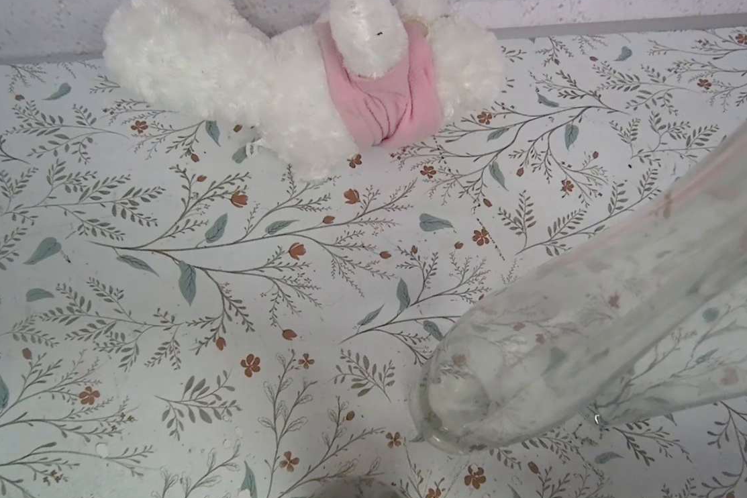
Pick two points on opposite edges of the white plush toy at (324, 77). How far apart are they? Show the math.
Real size: about 30.0 cm
Endpoints: (112, 74), (503, 80)
Size in pixels = sqrt((503 - 112)^2 + (80 - 74)^2) = 391 px
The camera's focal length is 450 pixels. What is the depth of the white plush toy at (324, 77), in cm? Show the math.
Distance = focal length * real size / size in pixels = 450 * 30.0 / 391 = 34.5 cm
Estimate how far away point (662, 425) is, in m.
0.366
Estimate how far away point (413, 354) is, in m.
0.375
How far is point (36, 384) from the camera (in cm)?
35.3
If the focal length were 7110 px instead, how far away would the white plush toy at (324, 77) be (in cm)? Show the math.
Distance = focal length * real size / size in pixels = 7110 * 30.0 / 391 = 545.5 cm
